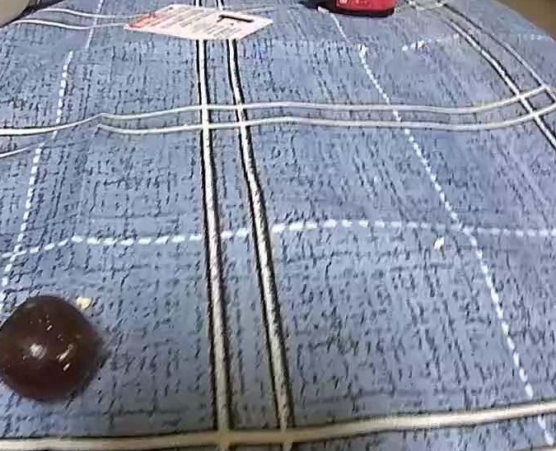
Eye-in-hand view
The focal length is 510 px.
[request] Tell me the distance from the viewpoint to the spot at x=143, y=115.
A) 8.6 inches
B) 15.8 inches
[reply] A)
[request] Between the spot at x=207, y=335 and the spot at x=189, y=204, which is further from where the shot was taken?
A) the spot at x=189, y=204
B) the spot at x=207, y=335
[reply] A)
[request] quick q: the spot at x=260, y=80 under 14 inches from the cam?
A) No
B) Yes
[reply] B)
[request] How much distance separates the camera from the spot at x=390, y=76?
A) 10.2 inches
B) 16.2 inches
C) 6.4 inches
[reply] A)
[request] Which of these is closer to the viewer: the spot at x=226, y=206 or the spot at x=265, y=324?
A) the spot at x=265, y=324
B) the spot at x=226, y=206
[reply] A)
